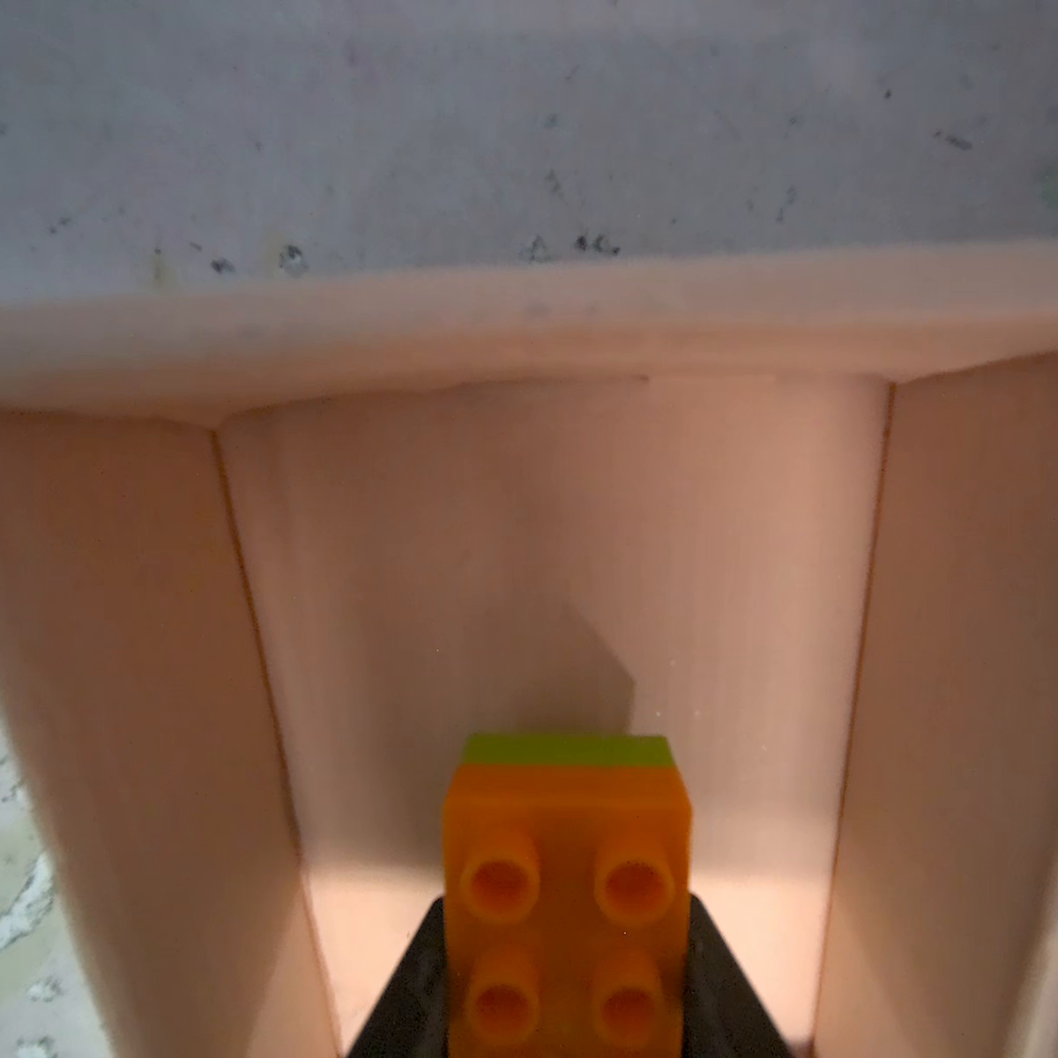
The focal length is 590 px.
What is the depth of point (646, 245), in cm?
9.9
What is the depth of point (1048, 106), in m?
0.10
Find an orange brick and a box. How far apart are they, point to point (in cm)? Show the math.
Orange brick: at (562, 839), depth ≈ 7.2 cm
Box: at (333, 523), depth ≈ 10.5 cm
Offset across the image ≈ 5.6 cm
Depth offset = 10.5 − 7.2 = 3.3 cm
Total distance = √(offset across the image² + depth offset²) = √(5.6² + 3.3²) = 6.5 cm
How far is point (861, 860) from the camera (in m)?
0.11
